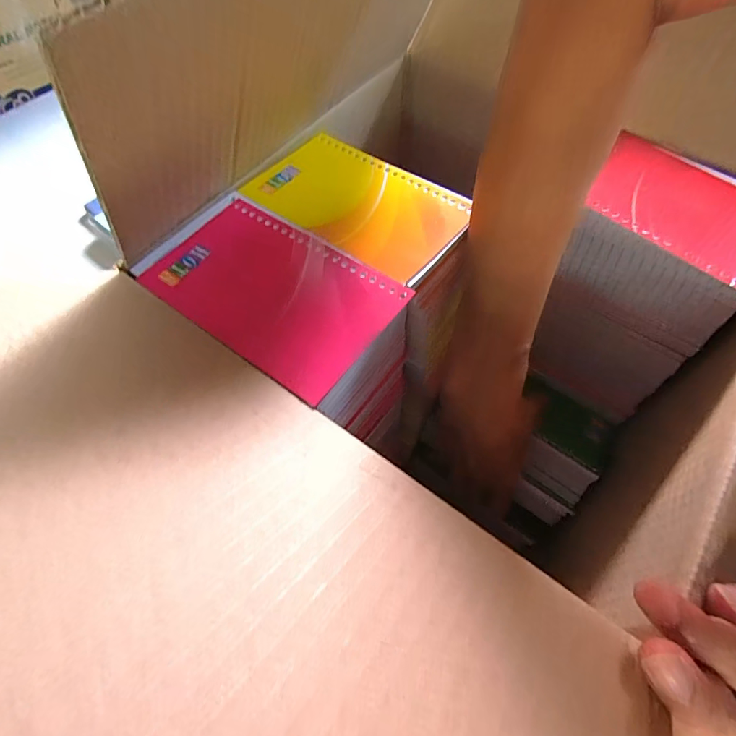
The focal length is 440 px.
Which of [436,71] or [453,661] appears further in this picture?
[436,71]

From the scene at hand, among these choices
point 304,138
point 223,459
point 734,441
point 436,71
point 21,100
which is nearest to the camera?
point 223,459

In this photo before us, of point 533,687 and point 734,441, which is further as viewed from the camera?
point 734,441

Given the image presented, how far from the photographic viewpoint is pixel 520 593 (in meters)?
0.145

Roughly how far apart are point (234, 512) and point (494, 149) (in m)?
0.197

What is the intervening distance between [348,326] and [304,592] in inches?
4.90

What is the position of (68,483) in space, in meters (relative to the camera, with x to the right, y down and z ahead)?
(-0.089, 0.034, 0.129)

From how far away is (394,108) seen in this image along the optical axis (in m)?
0.369

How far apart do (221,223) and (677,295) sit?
0.273 metres

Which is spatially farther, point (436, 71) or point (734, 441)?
point (436, 71)

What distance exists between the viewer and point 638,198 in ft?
0.834

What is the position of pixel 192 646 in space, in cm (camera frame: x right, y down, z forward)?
(-4.2, 6.7, 10.5)

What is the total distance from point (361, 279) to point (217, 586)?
15.8cm

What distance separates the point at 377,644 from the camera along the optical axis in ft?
0.391

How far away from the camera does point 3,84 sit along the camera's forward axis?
2.858 feet

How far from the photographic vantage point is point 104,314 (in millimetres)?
200

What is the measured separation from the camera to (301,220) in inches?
10.11

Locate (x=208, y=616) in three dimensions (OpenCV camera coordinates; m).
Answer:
(-0.041, 0.064, 0.112)

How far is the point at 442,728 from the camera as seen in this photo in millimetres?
107

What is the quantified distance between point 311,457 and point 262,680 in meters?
0.076

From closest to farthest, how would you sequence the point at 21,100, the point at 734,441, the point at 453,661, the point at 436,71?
the point at 453,661
the point at 734,441
the point at 436,71
the point at 21,100

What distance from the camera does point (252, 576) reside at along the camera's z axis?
12.4cm

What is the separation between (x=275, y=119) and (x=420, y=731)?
290 millimetres
